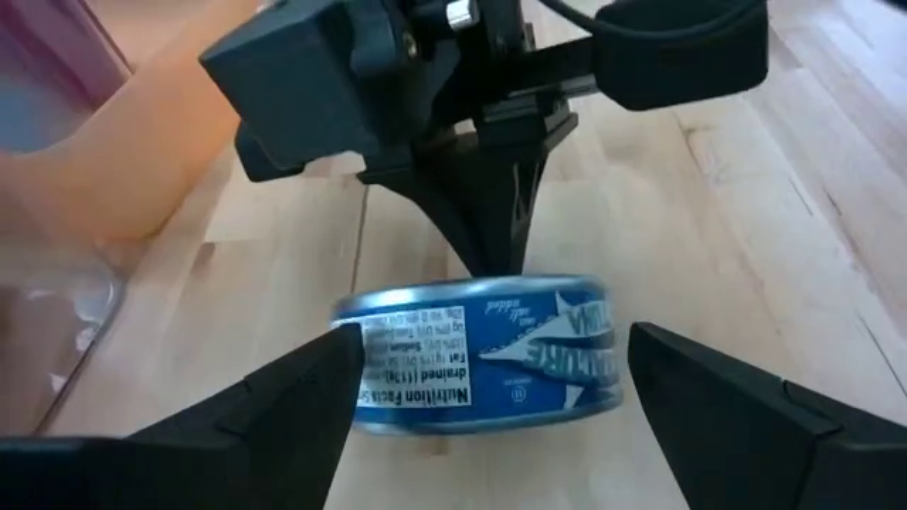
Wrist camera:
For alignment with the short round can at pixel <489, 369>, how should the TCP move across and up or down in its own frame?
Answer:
0.3 centimeters to the left, 0.0 centimeters down
